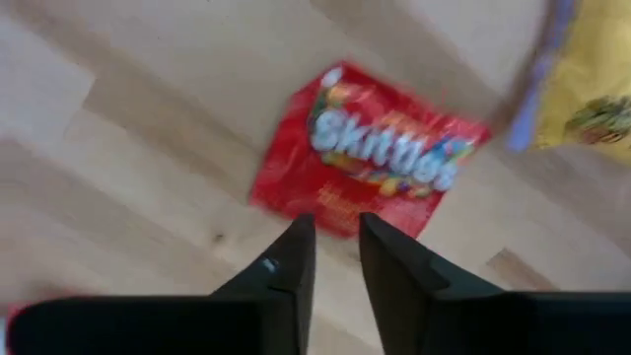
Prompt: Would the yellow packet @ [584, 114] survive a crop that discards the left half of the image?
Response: yes

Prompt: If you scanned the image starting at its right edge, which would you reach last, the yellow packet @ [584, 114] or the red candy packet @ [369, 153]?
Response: the red candy packet

